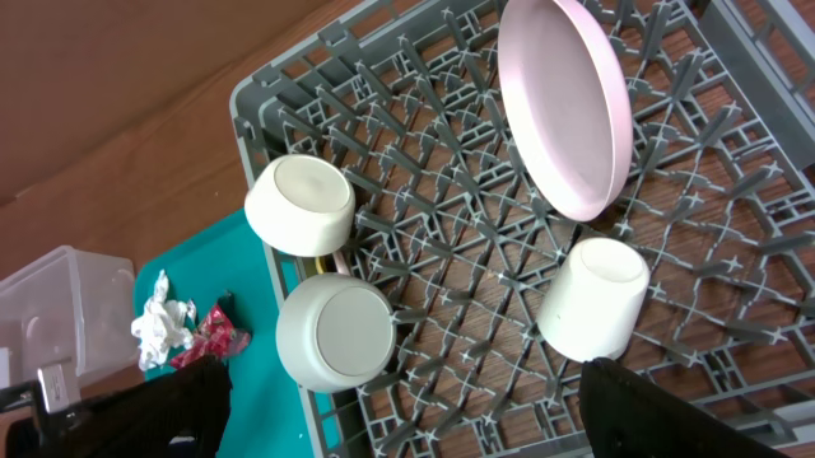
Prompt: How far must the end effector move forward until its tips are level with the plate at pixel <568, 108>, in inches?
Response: 10.9

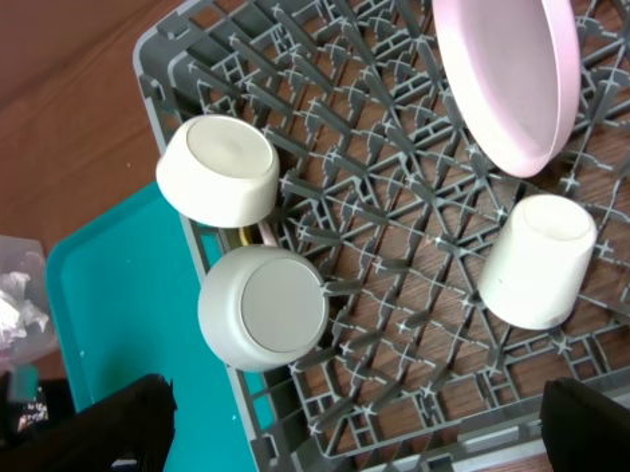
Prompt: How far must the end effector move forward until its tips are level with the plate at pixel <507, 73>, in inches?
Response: 11.3

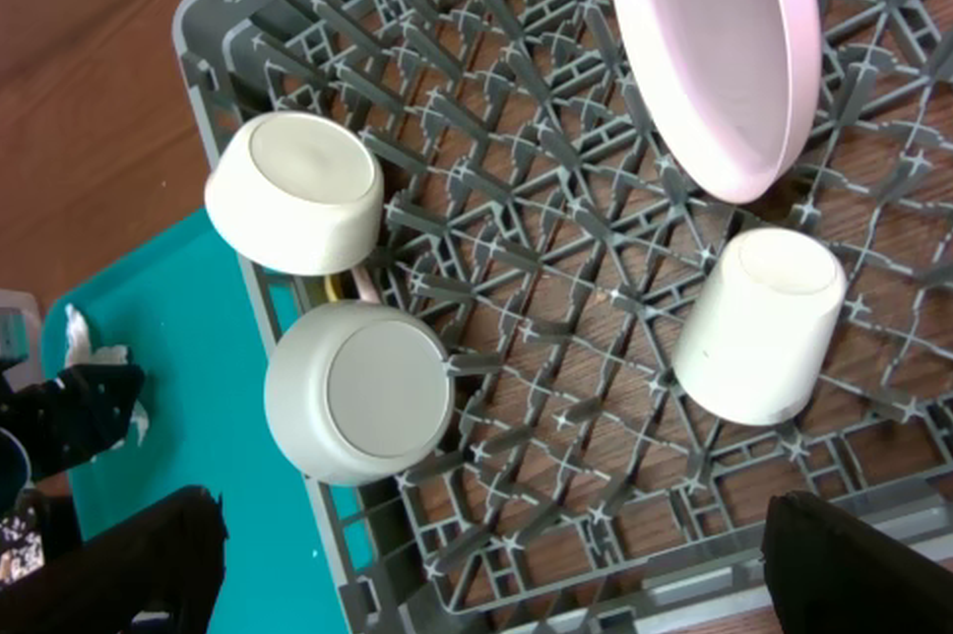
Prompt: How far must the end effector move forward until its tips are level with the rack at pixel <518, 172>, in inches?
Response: 14.5

